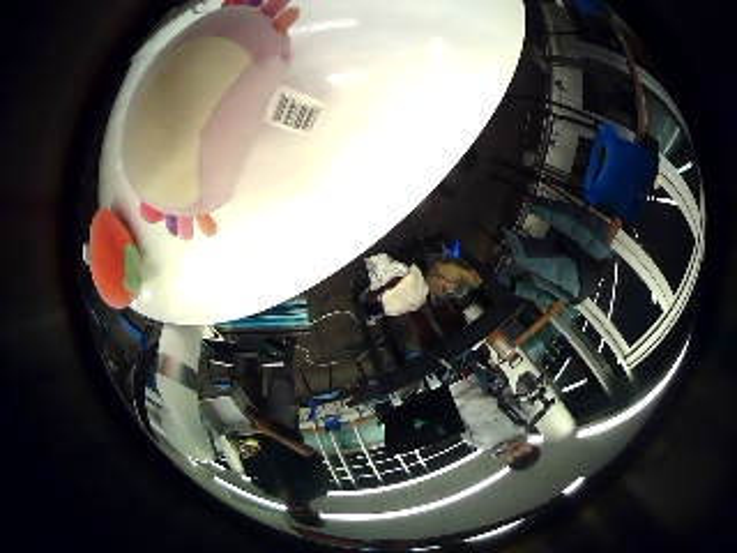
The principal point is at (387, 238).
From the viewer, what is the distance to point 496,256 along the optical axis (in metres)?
2.09

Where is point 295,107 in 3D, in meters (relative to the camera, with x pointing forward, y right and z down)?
(0.086, -0.062, -0.085)

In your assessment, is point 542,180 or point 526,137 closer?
point 542,180

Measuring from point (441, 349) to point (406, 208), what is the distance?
0.80 meters

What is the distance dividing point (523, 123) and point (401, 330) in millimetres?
2501

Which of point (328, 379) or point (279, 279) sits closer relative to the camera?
point (279, 279)

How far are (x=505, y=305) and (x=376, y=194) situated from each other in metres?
0.88

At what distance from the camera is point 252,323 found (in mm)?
284

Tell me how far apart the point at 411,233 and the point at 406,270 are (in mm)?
300

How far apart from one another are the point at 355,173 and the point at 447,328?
4.931ft

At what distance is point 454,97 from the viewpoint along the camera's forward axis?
0.14 meters

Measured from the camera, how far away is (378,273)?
102.6 centimetres

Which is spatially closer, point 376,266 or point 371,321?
point 376,266

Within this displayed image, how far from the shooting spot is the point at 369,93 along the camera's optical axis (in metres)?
0.11

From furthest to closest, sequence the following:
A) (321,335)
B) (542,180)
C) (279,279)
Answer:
(321,335) → (542,180) → (279,279)

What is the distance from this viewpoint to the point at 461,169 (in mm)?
856

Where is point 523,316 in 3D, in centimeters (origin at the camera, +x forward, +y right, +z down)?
(219.1, 215.4, 129.4)

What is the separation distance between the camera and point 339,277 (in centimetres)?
118.6

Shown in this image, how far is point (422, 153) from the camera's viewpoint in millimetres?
163

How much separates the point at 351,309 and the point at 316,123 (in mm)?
1598

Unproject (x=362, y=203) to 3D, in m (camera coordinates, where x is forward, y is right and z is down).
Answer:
(0.169, -0.029, -0.033)

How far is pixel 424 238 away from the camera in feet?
4.31

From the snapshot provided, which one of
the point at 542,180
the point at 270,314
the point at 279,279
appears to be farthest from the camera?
the point at 542,180
